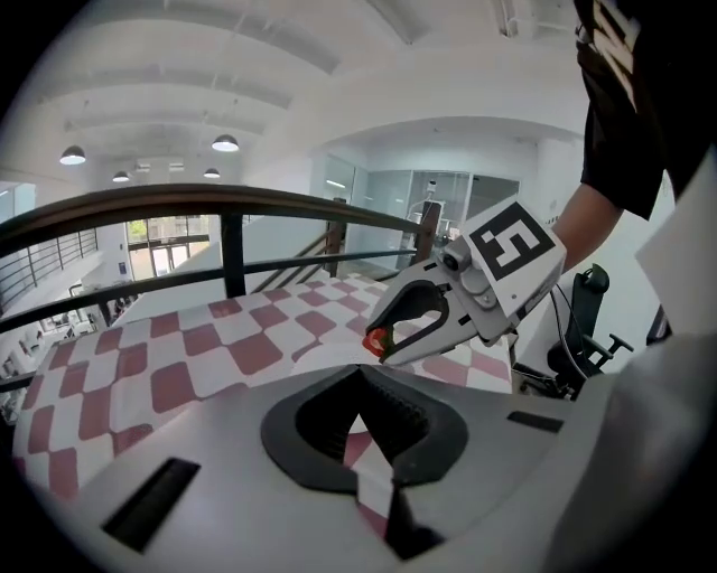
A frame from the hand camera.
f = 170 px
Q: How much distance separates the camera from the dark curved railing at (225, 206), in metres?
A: about 0.350 metres
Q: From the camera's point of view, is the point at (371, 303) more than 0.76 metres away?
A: no
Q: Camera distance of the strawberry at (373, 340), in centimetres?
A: about 17.5 centimetres
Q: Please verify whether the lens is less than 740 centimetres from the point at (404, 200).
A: yes
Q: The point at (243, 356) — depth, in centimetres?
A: about 22.5 centimetres
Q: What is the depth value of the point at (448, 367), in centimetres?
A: about 27.0 centimetres
